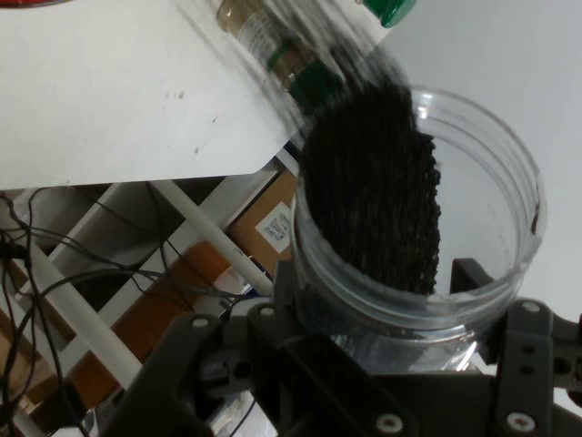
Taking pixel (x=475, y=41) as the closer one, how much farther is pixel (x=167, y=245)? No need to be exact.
0.47 m.
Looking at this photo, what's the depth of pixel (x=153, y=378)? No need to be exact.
0.11 m.
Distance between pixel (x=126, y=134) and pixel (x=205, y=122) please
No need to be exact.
0.12 m.
